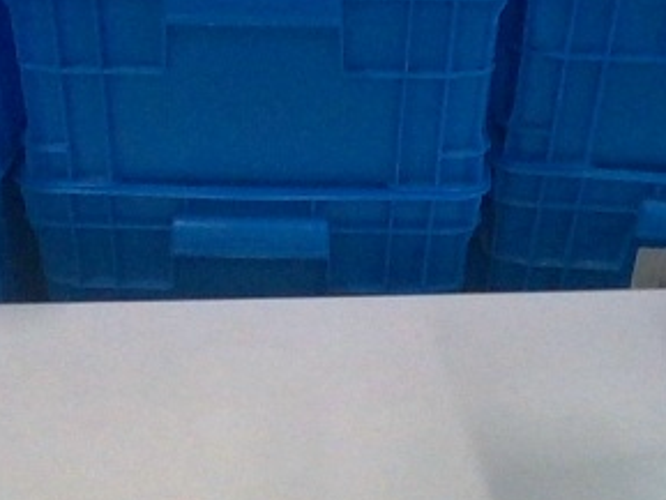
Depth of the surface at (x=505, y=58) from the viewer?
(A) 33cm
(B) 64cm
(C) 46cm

B

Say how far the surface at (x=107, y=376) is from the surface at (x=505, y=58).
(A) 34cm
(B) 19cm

A

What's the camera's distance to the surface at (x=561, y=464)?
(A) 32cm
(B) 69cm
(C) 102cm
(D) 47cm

D

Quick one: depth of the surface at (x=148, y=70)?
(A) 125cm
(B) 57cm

B

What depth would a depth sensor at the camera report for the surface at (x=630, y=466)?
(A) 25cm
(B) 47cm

B

